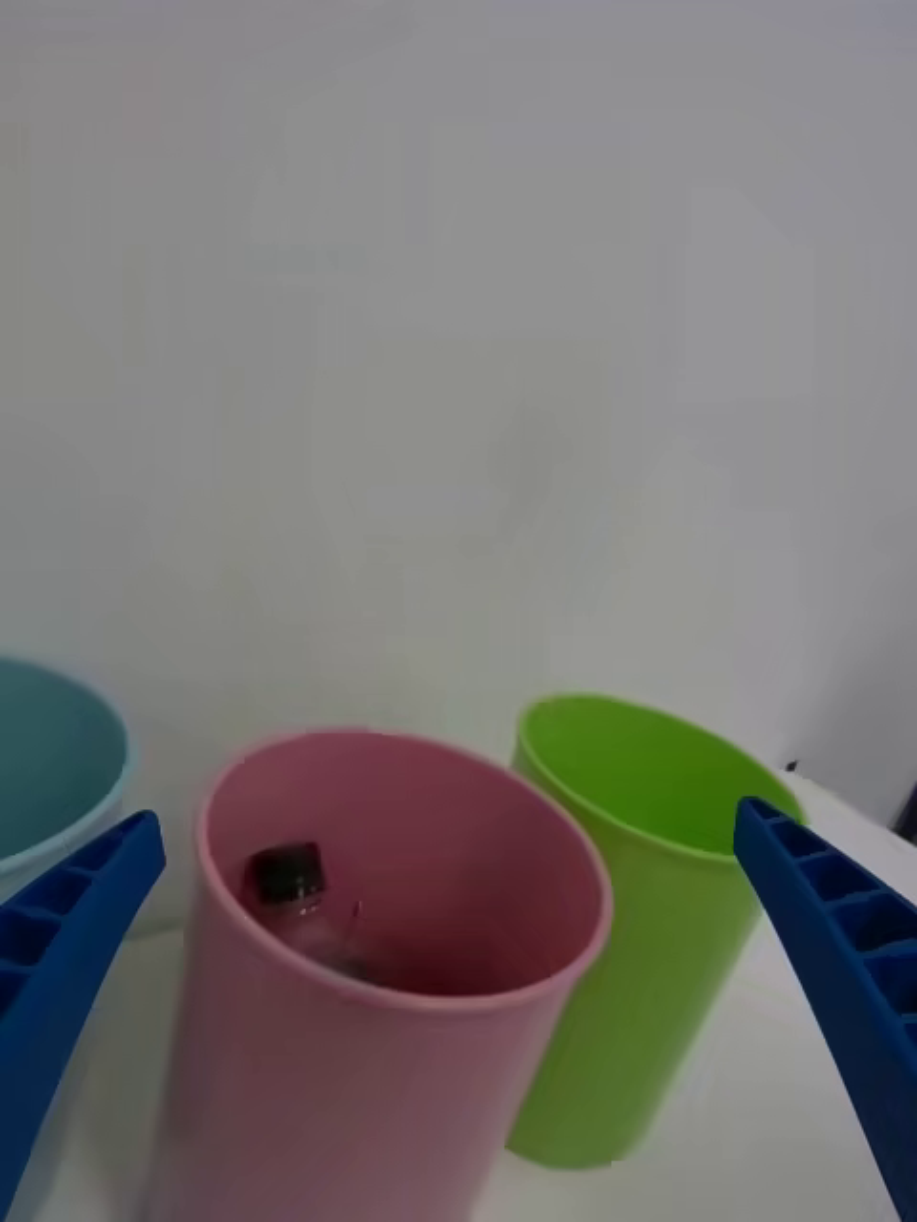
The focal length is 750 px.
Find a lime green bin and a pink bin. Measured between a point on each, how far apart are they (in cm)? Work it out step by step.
Lime green bin: at (663, 812), depth ≈ 49.1 cm
Pink bin: at (276, 1083), depth ≈ 24.1 cm
Difference across the image ≈ 19.6 cm
Depth difference = 49.1 − 24.1 = 25.0 cm
Distance = √(difference across the image² + depth difference²) = √(19.6² + 25.0²) = 31.8 cm
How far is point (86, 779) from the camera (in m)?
0.33
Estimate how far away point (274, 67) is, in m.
0.34
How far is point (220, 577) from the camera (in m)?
0.43
